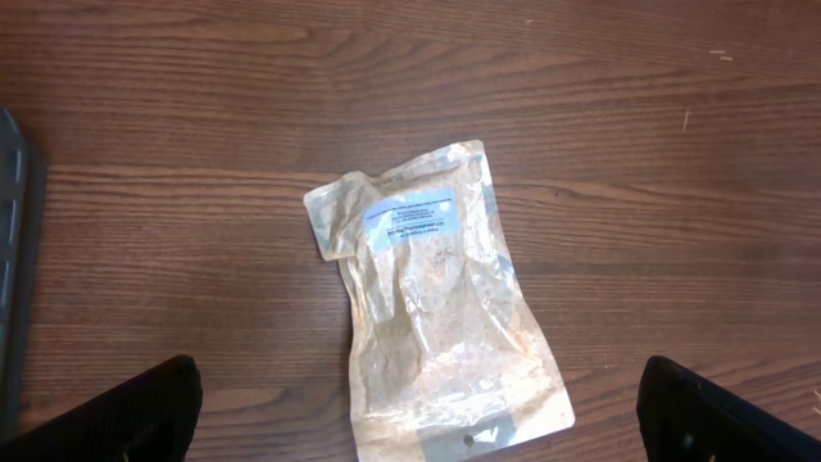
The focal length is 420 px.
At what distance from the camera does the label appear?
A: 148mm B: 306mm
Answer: B: 306mm
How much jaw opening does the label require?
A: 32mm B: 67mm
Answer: A: 32mm
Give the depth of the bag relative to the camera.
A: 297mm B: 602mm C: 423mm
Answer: A: 297mm
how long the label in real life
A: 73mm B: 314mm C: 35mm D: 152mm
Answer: A: 73mm
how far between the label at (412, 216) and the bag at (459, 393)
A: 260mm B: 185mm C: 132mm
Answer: C: 132mm
